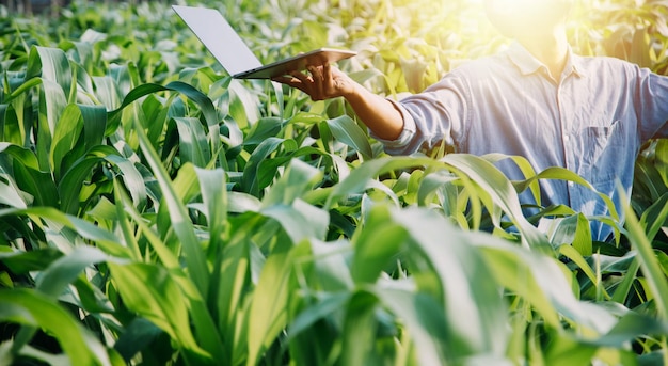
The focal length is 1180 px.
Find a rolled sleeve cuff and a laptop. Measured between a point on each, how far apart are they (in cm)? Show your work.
Rolled sleeve cuff: at (404, 133), depth: about 237.3 cm
Laptop: at (242, 52), depth: about 228.9 cm
Gap across the image: about 35.5 cm
Depth gap = 237.3 - 228.9 = 8.4 cm
Distance = sqrt(gap across the image^2 + depth gap^2) = sqrt(35.5^2 + 8.4^2) = 36.5 cm
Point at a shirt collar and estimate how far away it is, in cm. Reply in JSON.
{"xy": [536, 65], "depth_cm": 258.2}
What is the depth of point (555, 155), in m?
2.551
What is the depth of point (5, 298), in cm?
142.8
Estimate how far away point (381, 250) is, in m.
1.433
